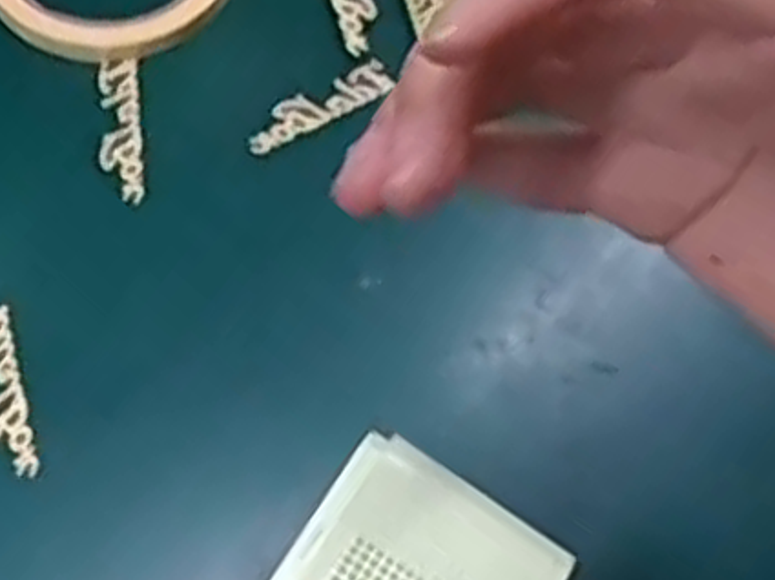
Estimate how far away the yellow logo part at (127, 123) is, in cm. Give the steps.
Endpoints: (121, 59), (126, 204)
Physical span ≈ 4.9 cm
Span in the image = sqrt((126 - 121)^2 + (204 - 59)^2) = 145 px
Focal length ≈ 1320 px
Distance from the camera = focal length * physical span / span in the image = 1320 * 4.9 / 145 = 44.6 cm
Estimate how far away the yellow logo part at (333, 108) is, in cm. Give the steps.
Endpoints: (247, 144), (390, 75)
Physical span ≈ 5.5 cm
Span in the image = sqrt((390 - 247)^2 + (144 - 75)^2) = 159 px
Distance from the camera = focal length * physical span / span in the image = 1320 * 5.5 / 159 = 45.7 cm
